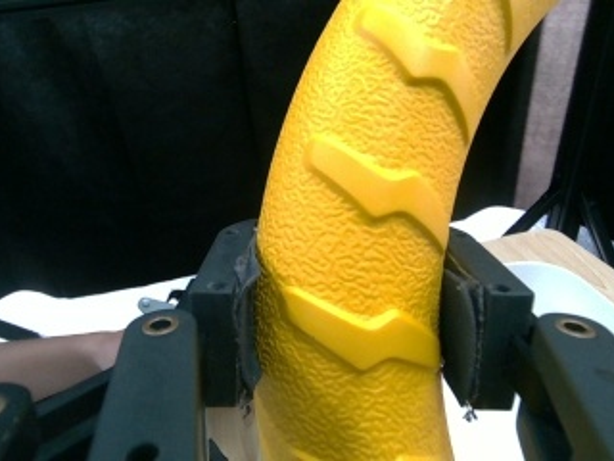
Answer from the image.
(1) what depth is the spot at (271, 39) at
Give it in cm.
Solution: 112.7 cm
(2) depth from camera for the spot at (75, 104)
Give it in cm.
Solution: 109.6 cm
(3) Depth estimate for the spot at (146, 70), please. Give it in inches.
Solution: 42.8 in
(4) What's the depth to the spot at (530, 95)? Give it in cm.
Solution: 129.9 cm
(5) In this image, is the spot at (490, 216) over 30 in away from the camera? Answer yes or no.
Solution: yes
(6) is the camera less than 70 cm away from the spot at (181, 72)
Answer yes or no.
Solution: no
